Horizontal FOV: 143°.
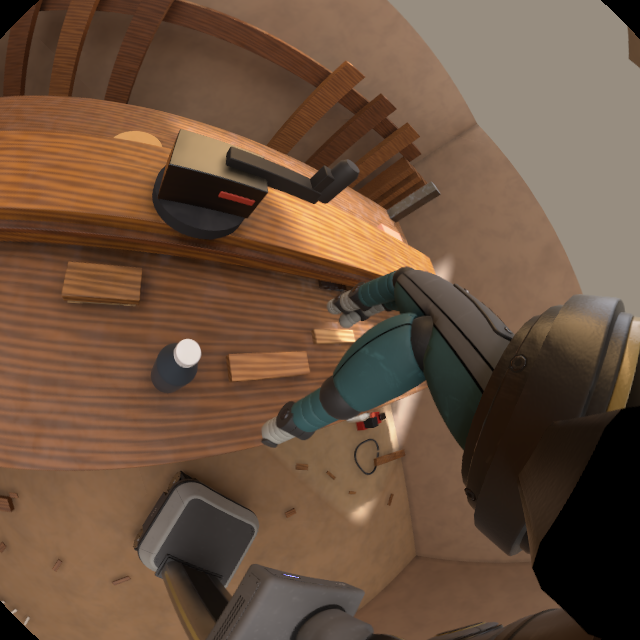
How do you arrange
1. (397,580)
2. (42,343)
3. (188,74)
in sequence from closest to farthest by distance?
(42,343) → (188,74) → (397,580)

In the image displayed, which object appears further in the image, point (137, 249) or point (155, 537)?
point (155, 537)

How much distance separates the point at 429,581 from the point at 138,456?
244.9 centimetres

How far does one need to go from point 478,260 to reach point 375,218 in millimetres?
975

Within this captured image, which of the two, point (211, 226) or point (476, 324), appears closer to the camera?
point (476, 324)

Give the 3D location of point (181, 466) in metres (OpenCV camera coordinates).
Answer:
(-0.634, 0.670, 0.922)

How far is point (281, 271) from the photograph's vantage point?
576 millimetres

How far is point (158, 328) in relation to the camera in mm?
377

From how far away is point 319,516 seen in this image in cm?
125.5

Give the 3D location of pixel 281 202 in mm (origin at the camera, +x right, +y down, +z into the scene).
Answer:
(-86, -263, 529)

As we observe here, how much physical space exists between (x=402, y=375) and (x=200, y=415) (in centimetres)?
40.2

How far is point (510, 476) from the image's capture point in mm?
28

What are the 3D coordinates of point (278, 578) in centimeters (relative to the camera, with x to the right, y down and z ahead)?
(-7.1, 44.5, 27.7)

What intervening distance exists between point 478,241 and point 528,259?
399 mm

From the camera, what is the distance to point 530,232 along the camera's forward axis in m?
1.250

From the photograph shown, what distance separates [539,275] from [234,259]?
5.807ft

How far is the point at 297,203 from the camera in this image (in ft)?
1.858

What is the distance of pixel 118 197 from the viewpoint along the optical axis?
27.9cm

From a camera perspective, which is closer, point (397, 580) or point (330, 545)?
point (330, 545)

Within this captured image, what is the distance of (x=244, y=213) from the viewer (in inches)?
15.38

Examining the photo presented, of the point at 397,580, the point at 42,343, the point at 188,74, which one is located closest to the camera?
the point at 42,343

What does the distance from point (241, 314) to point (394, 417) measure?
191.1 centimetres

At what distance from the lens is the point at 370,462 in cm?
168.4
